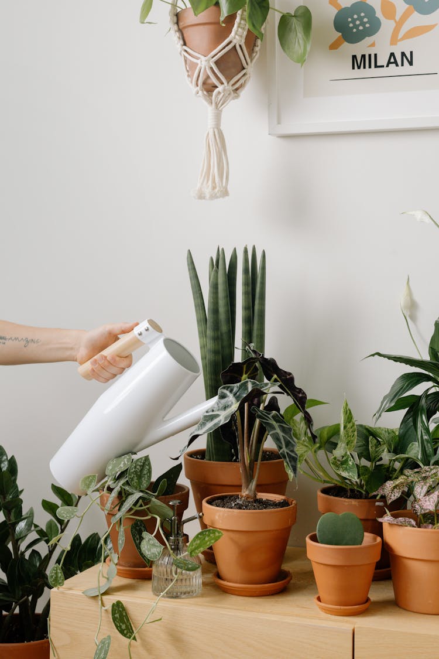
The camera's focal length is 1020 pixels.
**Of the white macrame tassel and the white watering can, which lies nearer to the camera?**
The white watering can

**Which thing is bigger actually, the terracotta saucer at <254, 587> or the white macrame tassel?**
The white macrame tassel

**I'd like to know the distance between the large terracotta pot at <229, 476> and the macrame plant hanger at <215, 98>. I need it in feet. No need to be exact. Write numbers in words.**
Two feet

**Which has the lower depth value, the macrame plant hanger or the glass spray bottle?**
The glass spray bottle

